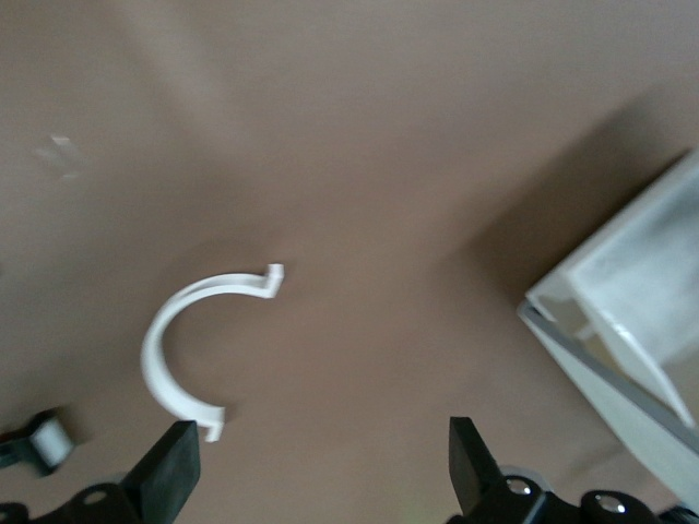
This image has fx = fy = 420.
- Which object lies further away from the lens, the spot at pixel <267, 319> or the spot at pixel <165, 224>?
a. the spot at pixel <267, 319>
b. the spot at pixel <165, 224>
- a.
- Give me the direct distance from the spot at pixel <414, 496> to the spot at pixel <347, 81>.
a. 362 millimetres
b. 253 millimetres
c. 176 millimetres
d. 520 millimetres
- d.
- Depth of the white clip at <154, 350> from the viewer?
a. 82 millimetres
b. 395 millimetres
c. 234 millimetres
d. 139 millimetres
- b.
